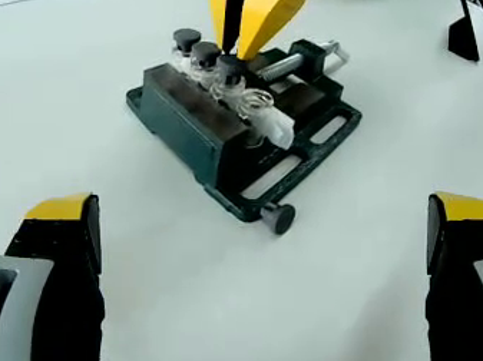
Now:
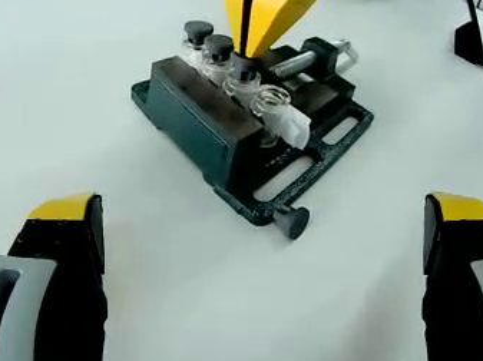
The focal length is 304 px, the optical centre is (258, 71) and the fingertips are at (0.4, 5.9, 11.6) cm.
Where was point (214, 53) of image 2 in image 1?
[201, 60]
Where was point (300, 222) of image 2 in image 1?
[285, 218]
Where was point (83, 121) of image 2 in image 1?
[80, 127]
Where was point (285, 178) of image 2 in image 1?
[273, 176]
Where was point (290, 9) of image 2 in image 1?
[278, 13]
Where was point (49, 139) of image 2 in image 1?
[47, 145]
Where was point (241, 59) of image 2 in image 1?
[226, 65]
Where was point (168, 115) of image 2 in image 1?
[160, 119]
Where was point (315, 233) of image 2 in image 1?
[303, 230]
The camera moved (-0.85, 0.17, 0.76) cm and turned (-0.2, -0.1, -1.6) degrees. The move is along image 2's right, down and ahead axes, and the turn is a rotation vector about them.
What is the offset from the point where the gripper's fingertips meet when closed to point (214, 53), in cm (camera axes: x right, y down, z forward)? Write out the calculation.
Match in image 1: (201, 60)
Lens distortion: small
With the camera's turn undone = (201, 60) rotated by (0.2, 0.1, 1.6) degrees = (202, 57)
Disparity in x = 202 - 214 = -12 px
Pixels from centre = 202 - 258 = -56 px
Depth = (focal length · move right - pixels from centre · move ahead) / disparity = (304 · (-0.85) - (-56) · 0.76) / (-12) = (-258.4 - (-42.56)) / (-12) = -215.84 / (-12) = 18.0 cm
Right of the camera = (x - centre x) · depth / focal length = (214 - 258) · 18.0 / 304 = -2.6 cm
Down from the camera = (y - centre y) · depth / focal length = (53 - 71) · 18.0 / 304 = -1.1 cm
Offset = (right, down, depth) - fingertips = (-2.6, -1.1, 18.0) - (0.4, 5.9, 11.6) = (-3.0, -7.0, 6.4) cm
Between the fingers? no
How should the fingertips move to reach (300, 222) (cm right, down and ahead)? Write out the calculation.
Match in image 1: (285, 218)
Lens distortion: too large to triangulate
Estimated depth ≈ 14.1 cm
Right of the camera ≈ 2.1 cm
Down from the camera ≈ 7.8 cm
Offset = (right, down, depth) - fingertips = (2.1, 7.8, 14.1) - (0.4, 5.9, 11.6) = (1.7, 1.9, 2.5) cm
Between the fingers? no
